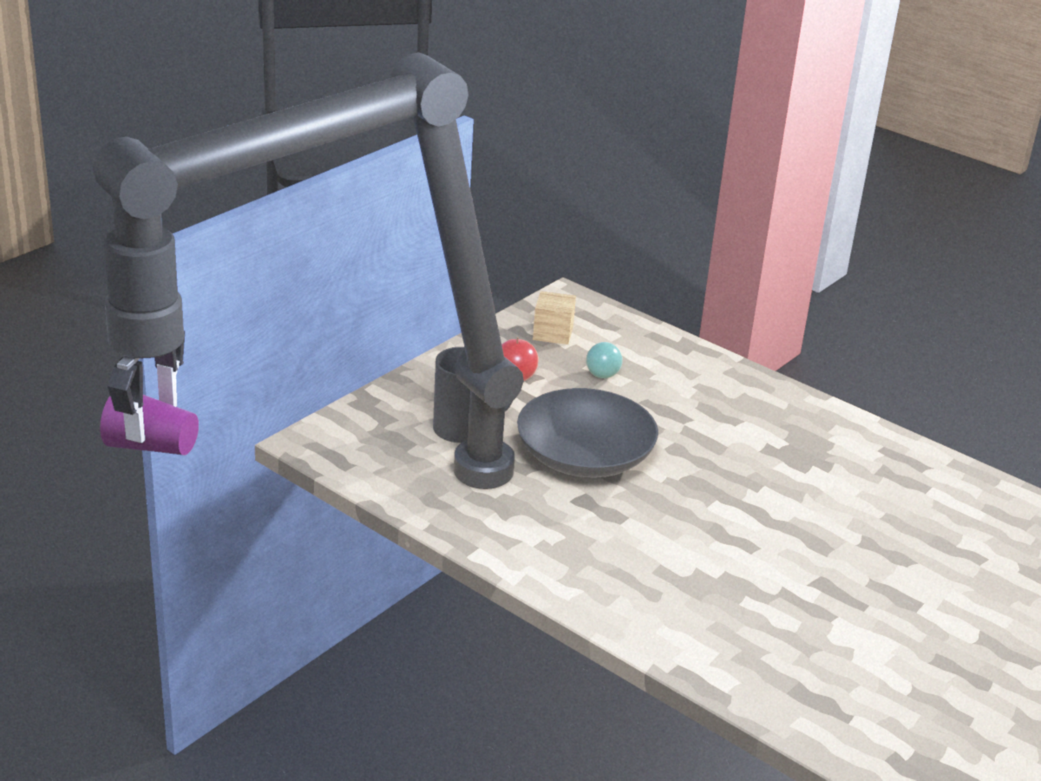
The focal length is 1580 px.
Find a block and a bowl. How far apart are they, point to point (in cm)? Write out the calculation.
Block: pixel (553, 318), depth ≈ 246.0 cm
Bowl: pixel (587, 431), depth ≈ 227.0 cm
Difference across the image ≈ 17.7 cm
Depth difference = 246.0 - 227.0 = 19.0 cm
Straight-line distance = √(difference across the image² + depth difference²) = √(17.7² + 19.0²) = 26.0 cm
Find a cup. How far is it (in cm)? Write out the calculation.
Location: (157, 425)
Edge pixels: (102, 418), (198, 429)
Span in pixels = √((198 - 102)² + (429 - 418)²) = 97 px
Actual span ≈ 10.7 cm
Depth = focal length · actual span / span in pixels = 1580 · 10.7 / 97 = 174.3 cm
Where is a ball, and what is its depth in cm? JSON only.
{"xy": [604, 360], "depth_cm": 236.7}
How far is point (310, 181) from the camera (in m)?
2.432
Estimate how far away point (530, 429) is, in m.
2.232
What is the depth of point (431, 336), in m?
2.826
